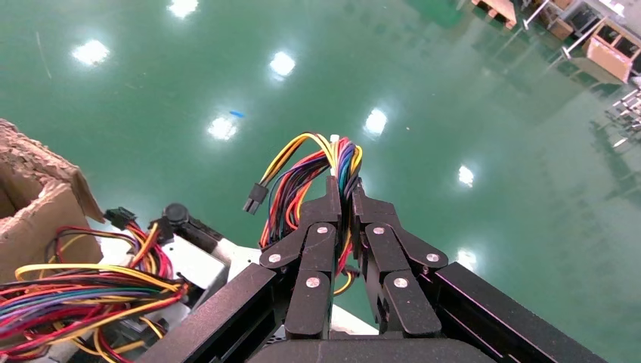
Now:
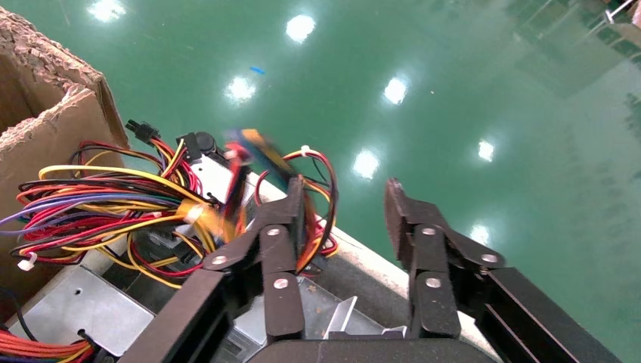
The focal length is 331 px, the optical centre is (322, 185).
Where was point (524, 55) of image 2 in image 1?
[493, 88]
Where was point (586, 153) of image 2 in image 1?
[559, 178]
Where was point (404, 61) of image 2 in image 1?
[381, 98]
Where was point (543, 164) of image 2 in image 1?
[518, 191]
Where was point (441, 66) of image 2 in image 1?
[416, 101]
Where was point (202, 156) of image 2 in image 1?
[174, 236]
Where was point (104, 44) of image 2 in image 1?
[86, 95]
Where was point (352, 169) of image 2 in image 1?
hidden
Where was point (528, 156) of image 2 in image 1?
[504, 184]
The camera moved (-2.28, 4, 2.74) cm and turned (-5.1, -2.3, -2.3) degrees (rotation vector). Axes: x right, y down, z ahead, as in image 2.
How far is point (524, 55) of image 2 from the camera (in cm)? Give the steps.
Same point in image 1: (493, 88)
Lens distortion: small
Without the rotation = (493, 88) rotated by (5.1, 2.3, 2.3) degrees = (520, 60)
Disparity in y = 60 - 55 = 5 px, too small to triangulate
Depth ≈ 288.9 cm
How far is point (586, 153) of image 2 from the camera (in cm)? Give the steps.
Same point in image 1: (559, 178)
Lens distortion: small
Without the rotation = (559, 178) rotated by (5.1, 2.3, 2.3) degrees = (582, 158)
Disparity in y = 158 - 153 = 5 px, too small to triangulate
Depth ≈ 243.4 cm
